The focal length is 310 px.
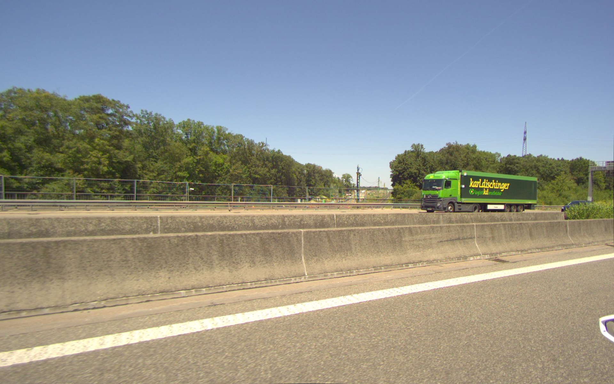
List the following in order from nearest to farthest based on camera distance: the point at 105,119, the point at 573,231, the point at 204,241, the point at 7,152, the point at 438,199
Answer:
the point at 204,241 < the point at 573,231 < the point at 438,199 < the point at 7,152 < the point at 105,119

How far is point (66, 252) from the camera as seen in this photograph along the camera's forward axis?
400 centimetres

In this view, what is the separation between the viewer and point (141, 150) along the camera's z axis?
78.3 metres

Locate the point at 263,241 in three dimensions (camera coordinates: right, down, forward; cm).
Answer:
(-77, 77, 530)

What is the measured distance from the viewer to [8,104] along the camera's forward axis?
5669cm

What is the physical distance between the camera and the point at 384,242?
661cm

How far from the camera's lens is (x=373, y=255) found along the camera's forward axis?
249 inches

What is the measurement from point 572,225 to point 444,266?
757 cm

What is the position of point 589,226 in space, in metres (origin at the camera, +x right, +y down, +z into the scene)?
(10.37, 1.15, 11.65)

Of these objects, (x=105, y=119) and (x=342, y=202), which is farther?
(x=105, y=119)

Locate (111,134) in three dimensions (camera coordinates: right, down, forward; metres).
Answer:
(-40.51, -11.78, 64.58)

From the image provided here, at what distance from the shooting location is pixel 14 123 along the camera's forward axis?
54.1m

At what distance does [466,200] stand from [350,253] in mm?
28027

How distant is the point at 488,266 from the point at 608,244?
275 inches

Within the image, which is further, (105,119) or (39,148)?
(105,119)

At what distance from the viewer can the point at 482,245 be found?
8.18 metres

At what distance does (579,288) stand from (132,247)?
700cm

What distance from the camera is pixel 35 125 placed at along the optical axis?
57.7 meters

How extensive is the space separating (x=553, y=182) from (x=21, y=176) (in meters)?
103

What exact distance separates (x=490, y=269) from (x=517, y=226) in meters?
3.73

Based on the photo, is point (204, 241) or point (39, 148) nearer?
point (204, 241)

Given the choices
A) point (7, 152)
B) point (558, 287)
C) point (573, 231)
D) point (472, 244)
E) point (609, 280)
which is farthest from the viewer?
point (7, 152)

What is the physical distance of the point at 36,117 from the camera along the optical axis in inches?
2025
